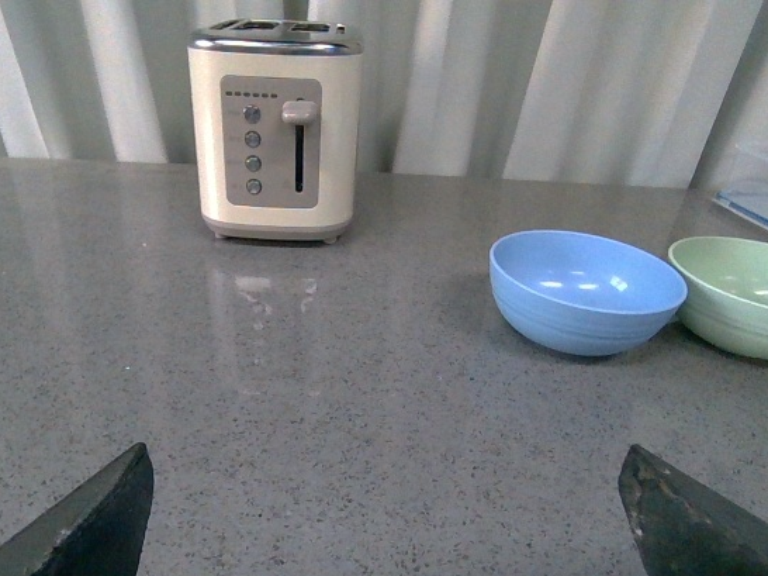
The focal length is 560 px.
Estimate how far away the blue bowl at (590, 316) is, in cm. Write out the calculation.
True size ≈ 11.7 cm
Edge pixels: (489, 271), (671, 316)
Apparent size = √((671 - 489)² + (316 - 271)²) = 187 px
Distance = focal length × true size / apparent size = 560 × 11.7 / 187 = 35.0 cm
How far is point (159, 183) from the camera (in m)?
0.729
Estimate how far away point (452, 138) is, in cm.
76.3
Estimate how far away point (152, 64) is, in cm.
72.0
